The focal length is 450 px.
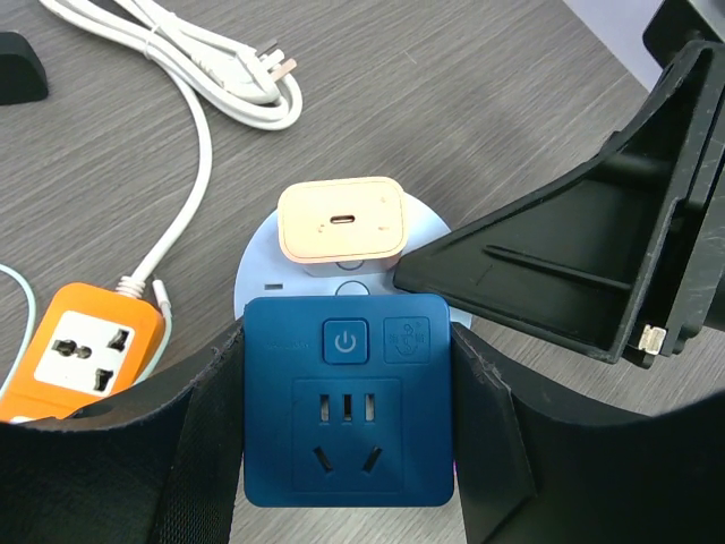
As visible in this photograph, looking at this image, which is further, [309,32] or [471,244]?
[309,32]

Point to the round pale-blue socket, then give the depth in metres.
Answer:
[259, 283], 0.196 metres

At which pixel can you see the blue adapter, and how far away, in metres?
[349,452], 0.121 metres

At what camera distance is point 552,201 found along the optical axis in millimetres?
154

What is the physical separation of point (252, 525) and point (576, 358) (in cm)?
22.7

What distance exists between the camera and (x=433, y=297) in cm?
12.6

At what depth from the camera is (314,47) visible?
1.061 ft

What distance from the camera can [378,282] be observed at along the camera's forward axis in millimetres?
185

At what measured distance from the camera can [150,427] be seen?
0.07 metres

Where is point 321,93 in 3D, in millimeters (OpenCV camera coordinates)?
(-30, -128, 313)

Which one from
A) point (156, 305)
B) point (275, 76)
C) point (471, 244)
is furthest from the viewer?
point (275, 76)

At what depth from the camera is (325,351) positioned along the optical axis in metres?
0.12

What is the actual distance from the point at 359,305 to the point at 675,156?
0.11 m

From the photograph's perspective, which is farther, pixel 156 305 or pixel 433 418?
pixel 156 305

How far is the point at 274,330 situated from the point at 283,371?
0.038 feet

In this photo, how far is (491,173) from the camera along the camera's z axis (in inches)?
12.91

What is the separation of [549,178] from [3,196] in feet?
1.17

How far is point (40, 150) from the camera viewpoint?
257 mm

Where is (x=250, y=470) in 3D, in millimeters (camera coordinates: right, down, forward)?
(-31, 54, 121)
